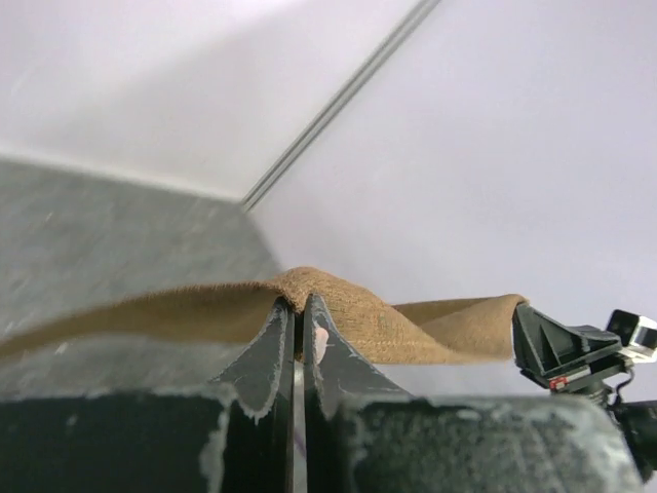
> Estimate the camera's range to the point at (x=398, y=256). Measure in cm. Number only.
99.1
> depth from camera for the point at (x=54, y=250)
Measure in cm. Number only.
66.8
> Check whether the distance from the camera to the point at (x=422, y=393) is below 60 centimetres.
No
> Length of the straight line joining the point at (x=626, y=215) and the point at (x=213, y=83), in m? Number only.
0.788
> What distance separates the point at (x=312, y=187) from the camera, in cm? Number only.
113.0
